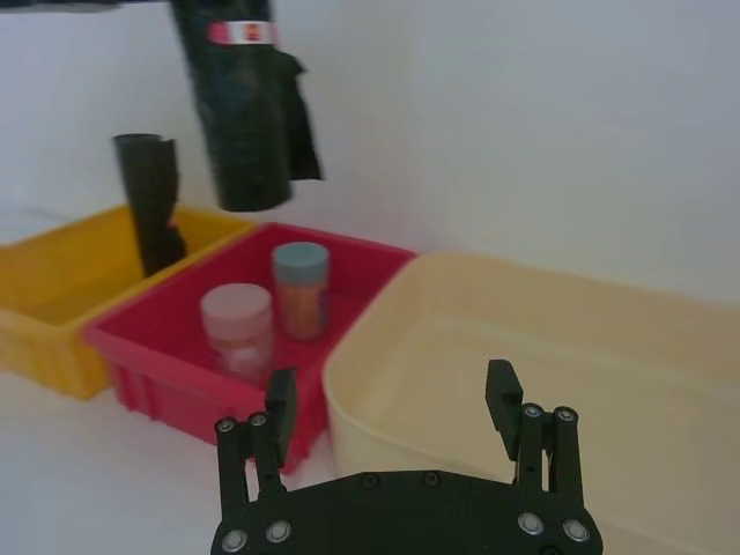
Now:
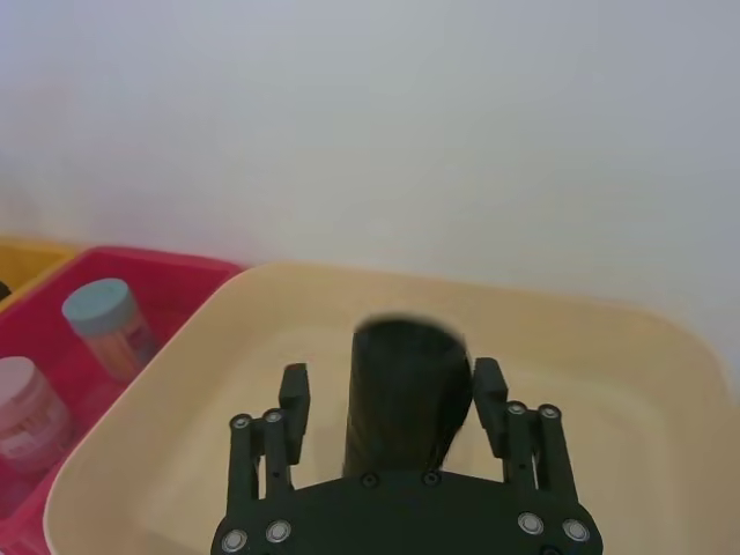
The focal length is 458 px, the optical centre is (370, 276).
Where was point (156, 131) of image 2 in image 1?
[374, 126]
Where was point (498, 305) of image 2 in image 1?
[661, 312]
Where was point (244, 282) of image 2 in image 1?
[424, 265]
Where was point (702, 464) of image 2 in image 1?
out of view
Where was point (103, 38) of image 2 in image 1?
[359, 46]
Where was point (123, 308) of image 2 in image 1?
[325, 266]
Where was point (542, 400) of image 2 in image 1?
[695, 406]
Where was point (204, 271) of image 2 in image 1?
[380, 252]
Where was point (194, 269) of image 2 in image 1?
[372, 251]
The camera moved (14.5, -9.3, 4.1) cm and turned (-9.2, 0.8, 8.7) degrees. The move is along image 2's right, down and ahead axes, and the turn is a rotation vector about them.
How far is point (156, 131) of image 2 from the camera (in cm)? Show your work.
Same point in image 1: (374, 126)
Lens distortion: small
Corrected for the turn = (374, 126) rotated by (9.2, -0.8, -8.7) degrees = (338, 41)
Disparity in x = 338 - 156 = 182 px
Pixels from centre = 338 - 370 = -32 px
Depth = (focal length · move right - pixels from centre · move ahead) / disparity = (458 · 14.5 - (-32) · 4.1) / 182 = (6641 - (-131.2)) / 182 = 6772.2 / 182 = 37.2 cm
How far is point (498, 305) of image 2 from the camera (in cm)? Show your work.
Same point in image 1: (661, 312)
Lens distortion: small
Corrected for the turn = (661, 312) rotated by (9.2, -0.8, -8.7) degrees = (651, 195)
Disparity in x = 651 - 498 = 153 px
Pixels from centre = 651 - 370 = 281 px
Depth = (focal length · move right - pixels from centre · move ahead) / disparity = (458 · 14.5 - 281 · 4.1) / 153 = (6641 - 1152.1) / 153 = 5488.9 / 153 = 35.9 cm
